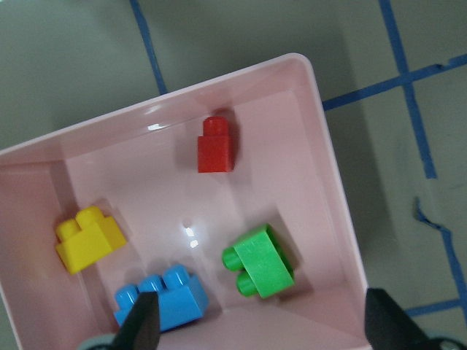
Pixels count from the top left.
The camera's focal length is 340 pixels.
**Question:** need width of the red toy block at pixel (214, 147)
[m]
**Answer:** roughly 0.034 metres

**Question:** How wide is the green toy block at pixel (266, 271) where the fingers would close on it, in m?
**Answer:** roughly 0.053 metres

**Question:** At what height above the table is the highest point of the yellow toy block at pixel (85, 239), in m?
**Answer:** roughly 0.033 metres

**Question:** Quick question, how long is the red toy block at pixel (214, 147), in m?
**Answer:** roughly 0.056 metres

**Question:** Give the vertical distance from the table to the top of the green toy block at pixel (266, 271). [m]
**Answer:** roughly 0.034 metres

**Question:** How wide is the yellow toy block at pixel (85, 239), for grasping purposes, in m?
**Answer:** roughly 0.071 metres

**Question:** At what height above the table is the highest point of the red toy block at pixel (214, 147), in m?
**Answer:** roughly 0.031 metres

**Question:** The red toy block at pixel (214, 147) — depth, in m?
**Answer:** roughly 0.341 metres

